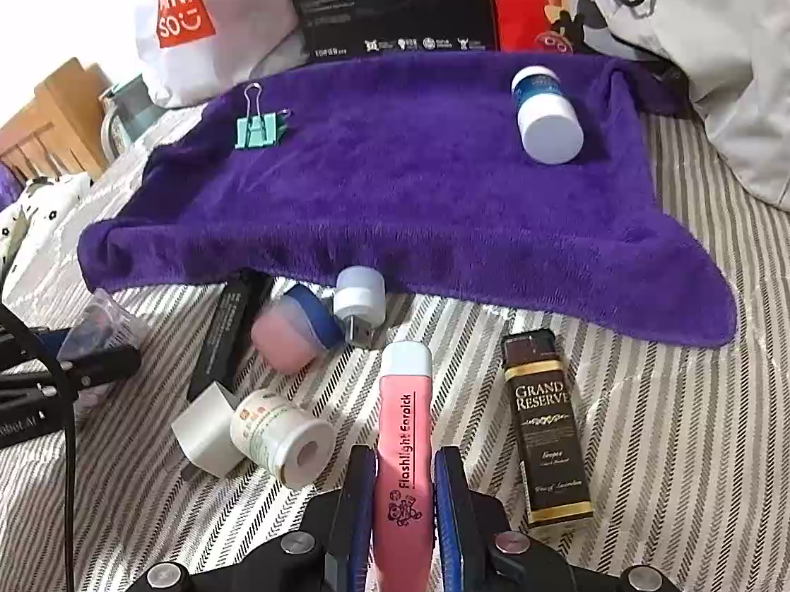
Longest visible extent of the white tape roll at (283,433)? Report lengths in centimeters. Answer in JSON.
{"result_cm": 4.1}
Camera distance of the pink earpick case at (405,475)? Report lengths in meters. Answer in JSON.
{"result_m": 0.110}
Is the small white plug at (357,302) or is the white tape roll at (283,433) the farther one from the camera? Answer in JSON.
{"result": "small white plug"}
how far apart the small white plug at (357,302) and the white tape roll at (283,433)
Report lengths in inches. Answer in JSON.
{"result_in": 2.5}
